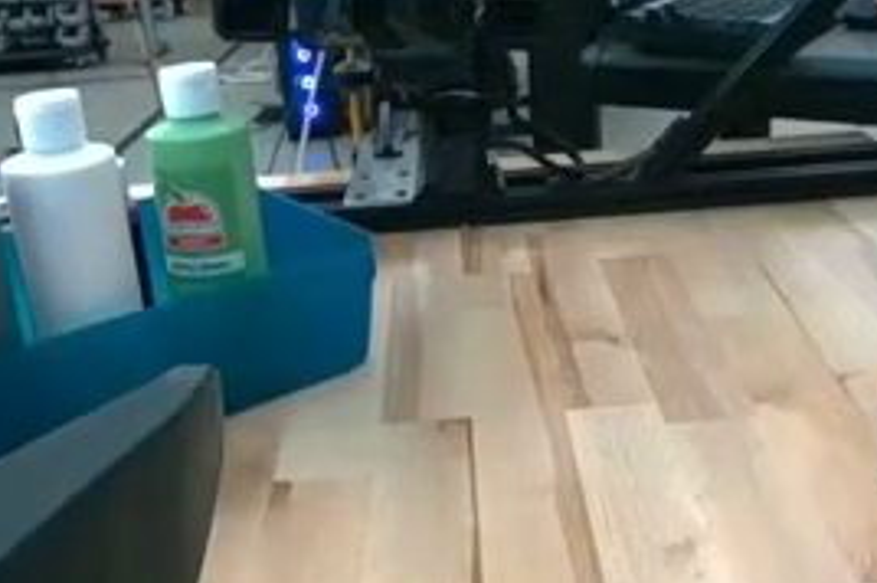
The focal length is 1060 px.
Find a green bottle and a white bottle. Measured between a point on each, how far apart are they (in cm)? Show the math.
Green bottle: at (211, 224), depth ~ 48.0 cm
White bottle: at (67, 188), depth ~ 44.8 cm
Difference in the image plane ~ 5.6 cm
Depth difference = 48.0 - 44.8 = 3.2 cm
Distance = sqrt(difference in the image plane**2 + depth difference**2) = sqrt(5.6**2 + 3.2**2) = 6.4 cm
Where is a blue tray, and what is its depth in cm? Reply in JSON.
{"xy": [276, 332], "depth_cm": 44.8}
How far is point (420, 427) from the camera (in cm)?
40.5
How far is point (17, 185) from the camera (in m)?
0.45
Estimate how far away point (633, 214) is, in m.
0.57
